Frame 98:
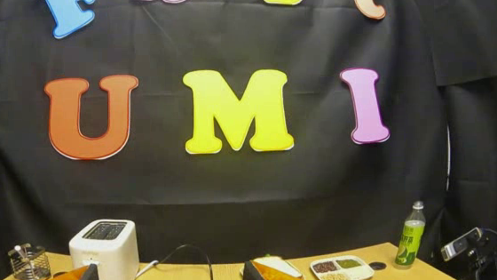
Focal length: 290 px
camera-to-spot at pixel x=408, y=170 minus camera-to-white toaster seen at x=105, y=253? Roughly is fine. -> 448mm
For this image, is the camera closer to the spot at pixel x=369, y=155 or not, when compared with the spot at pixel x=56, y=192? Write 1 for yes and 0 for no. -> 0
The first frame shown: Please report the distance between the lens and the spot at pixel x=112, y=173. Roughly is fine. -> 765mm
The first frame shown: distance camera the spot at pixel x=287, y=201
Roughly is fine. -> 874mm
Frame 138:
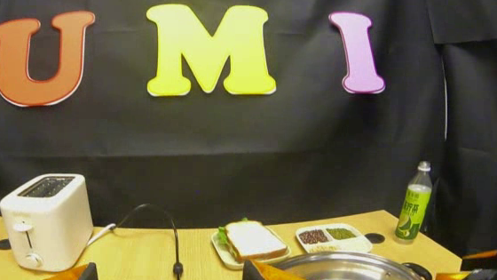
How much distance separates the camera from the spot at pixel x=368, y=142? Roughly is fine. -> 802mm
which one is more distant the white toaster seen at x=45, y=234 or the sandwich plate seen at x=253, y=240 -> The sandwich plate
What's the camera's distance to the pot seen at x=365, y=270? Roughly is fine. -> 390mm
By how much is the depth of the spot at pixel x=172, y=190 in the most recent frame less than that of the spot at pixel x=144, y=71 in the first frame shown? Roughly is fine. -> 124mm
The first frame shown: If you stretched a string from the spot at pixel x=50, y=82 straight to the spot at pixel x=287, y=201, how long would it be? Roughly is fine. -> 878mm
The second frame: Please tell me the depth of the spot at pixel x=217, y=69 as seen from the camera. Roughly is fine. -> 737mm
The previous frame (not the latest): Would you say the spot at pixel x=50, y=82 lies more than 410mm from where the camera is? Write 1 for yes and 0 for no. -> 1
